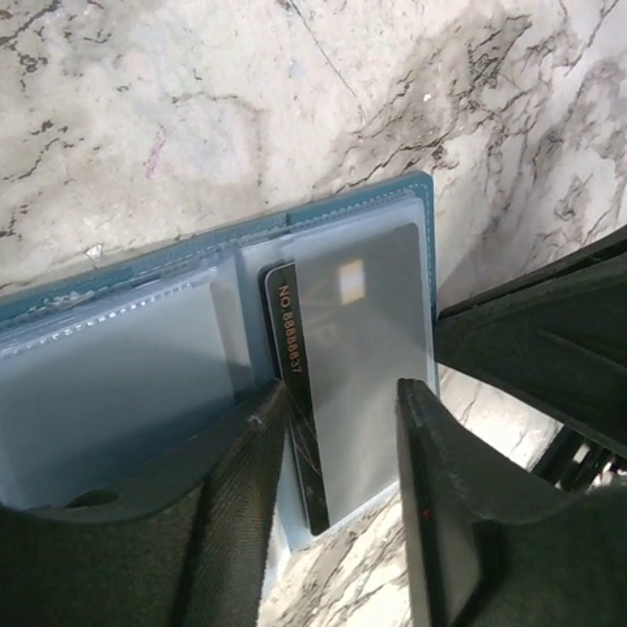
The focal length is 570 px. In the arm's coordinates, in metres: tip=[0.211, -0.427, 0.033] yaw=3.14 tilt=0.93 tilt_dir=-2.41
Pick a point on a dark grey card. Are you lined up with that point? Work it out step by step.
Dark grey card: pixel (359, 327)
Where the gripper would land if lowered straight down: (307, 376)
Gap right in the picture: about 0.020 m
Gap up in the picture: about 0.010 m
Picture right, in the arm's axes = (cos(yaw), sin(yaw)) = (cos(3.14), sin(3.14)) = (-1.000, 0.002)
Picture up, in the arm's axes = (-sin(yaw), cos(yaw)) = (-0.002, -1.000)
Move = gap right * picture right + gap up * picture up = 0.020 * (-1.000, 0.002) + 0.010 * (-0.002, -1.000) = (-0.020, -0.010) m
Goal = tip + move = (0.211, -0.427) + (-0.020, -0.010) = (0.191, -0.437) m
Length of the move = sqrt((-0.020)^2 + (-0.010)^2) = 0.022 m
Lined up (within 0.02 m)? 0.022 >= 0.02, so no
